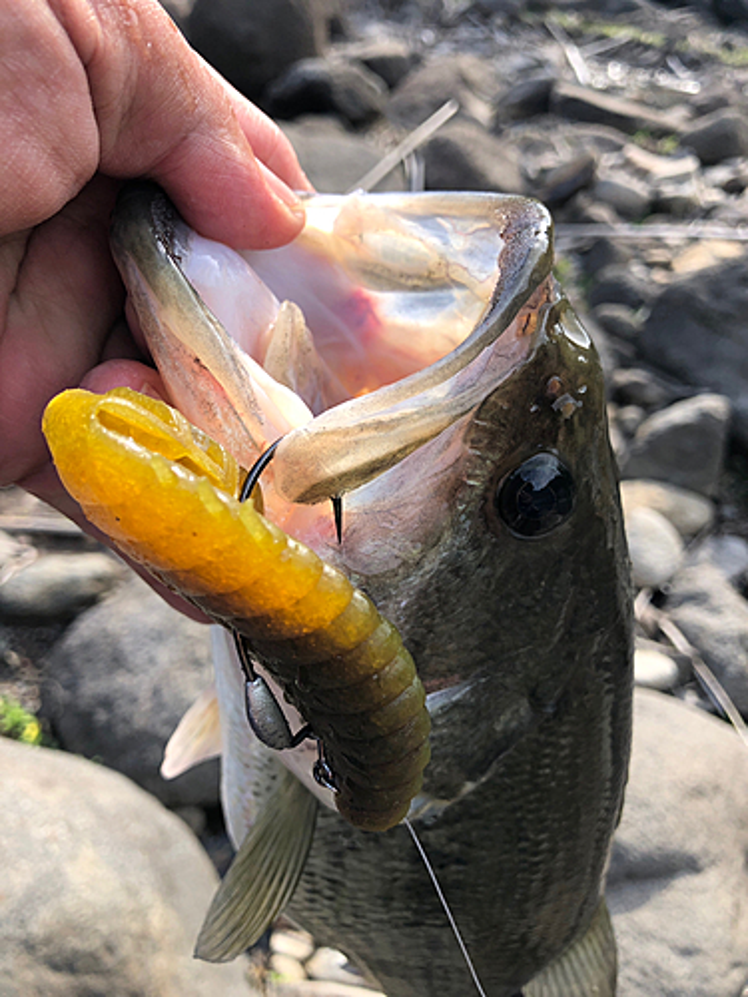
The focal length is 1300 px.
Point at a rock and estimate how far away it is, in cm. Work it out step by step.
Position in the image: (130, 688)
Endpoints: (108, 599), (164, 802)
Apparent size = √((164 - 108)² + (802 - 599)²) = 211 px
Real size ≈ 8.8 cm
Depth = focal length · real size / apparent size = 1300 · 8.8 / 211 = 54.2 cm
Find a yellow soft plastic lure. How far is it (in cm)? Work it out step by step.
Position in the image: (252, 589)
Endpoints: (72, 393), (419, 784)
Apparent size = √((419 - 72)² + (784 - 393)²) = 523 px
Real size ≈ 8.4 cm
Depth = focal length · real size / apparent size = 1300 · 8.4 / 523 = 20.9 cm
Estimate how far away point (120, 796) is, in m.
0.439
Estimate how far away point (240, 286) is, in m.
0.291
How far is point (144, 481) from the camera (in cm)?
19.9
